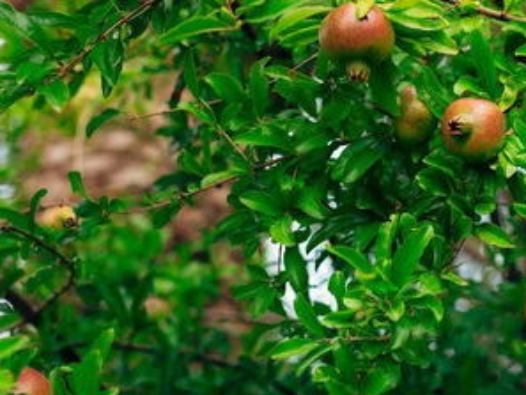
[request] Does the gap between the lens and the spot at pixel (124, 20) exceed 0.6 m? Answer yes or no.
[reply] yes
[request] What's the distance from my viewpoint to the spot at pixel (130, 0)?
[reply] It's roughly 1.43 m from the lens.
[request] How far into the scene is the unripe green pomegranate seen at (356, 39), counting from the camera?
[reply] Its depth is about 1.27 m.
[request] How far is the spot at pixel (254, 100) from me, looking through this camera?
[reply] Around 1.39 m.
